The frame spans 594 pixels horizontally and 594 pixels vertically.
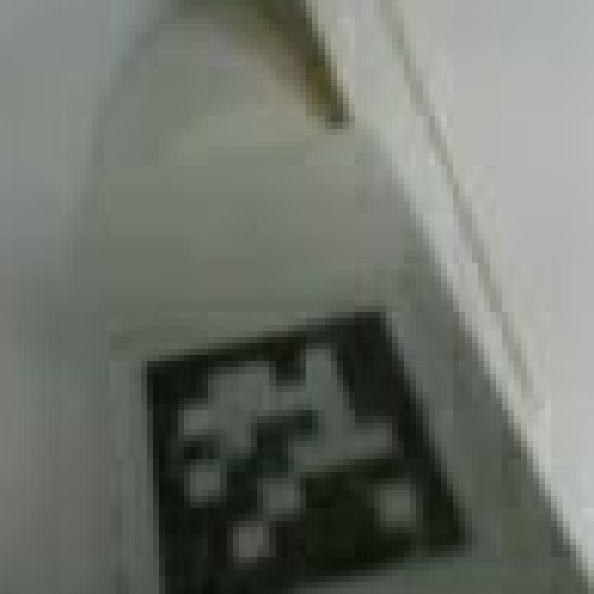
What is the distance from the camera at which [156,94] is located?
116mm

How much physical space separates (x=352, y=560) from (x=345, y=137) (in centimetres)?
4.5

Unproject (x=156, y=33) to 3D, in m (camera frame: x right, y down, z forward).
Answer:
(-0.019, -0.020, 0.127)

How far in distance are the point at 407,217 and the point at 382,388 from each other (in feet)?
0.063

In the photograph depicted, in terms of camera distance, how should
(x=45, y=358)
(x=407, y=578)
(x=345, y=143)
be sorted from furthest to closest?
(x=45, y=358), (x=345, y=143), (x=407, y=578)

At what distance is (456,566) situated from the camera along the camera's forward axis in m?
0.065

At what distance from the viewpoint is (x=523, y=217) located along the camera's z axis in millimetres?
115

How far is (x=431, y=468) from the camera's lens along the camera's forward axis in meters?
0.071

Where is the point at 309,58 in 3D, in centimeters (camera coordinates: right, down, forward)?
(0.2, -1.7, 12.1)

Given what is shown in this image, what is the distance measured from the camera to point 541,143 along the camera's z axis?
0.114 metres

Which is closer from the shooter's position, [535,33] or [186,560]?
[186,560]

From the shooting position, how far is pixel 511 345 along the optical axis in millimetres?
119

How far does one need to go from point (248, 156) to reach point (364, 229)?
0.018 m

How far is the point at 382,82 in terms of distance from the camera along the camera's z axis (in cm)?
10.8

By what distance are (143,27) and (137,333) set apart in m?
0.048

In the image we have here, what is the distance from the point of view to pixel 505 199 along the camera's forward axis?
11.4cm

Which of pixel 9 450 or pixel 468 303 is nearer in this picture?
pixel 468 303

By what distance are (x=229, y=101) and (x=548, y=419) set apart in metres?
0.046

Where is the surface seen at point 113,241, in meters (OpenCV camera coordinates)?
(-0.019, -0.003, 0.099)

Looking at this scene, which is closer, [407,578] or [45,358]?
[407,578]

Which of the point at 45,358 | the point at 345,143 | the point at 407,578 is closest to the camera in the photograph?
the point at 407,578

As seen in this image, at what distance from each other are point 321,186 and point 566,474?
0.044 metres

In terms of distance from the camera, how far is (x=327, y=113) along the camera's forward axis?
0.112 metres
